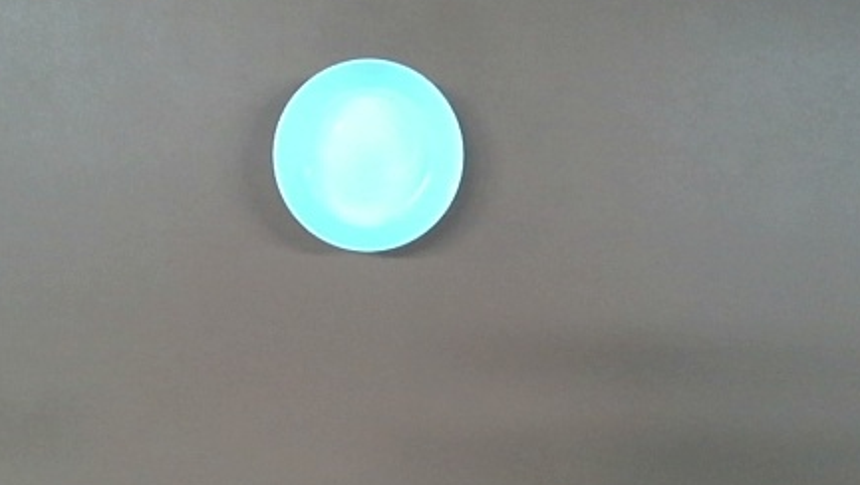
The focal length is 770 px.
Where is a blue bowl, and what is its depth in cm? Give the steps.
Location: (368, 156)
Edge pixels: (368, 58), (368, 253)
Span in pixels = 253 - 58 = 195 px
Actual span ≈ 12.6 cm
Depth = focal length · actual span / span in pixels = 770 · 12.6 / 195 = 49.8 cm
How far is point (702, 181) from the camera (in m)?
0.527
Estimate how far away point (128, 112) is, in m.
0.529
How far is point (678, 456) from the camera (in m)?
0.559
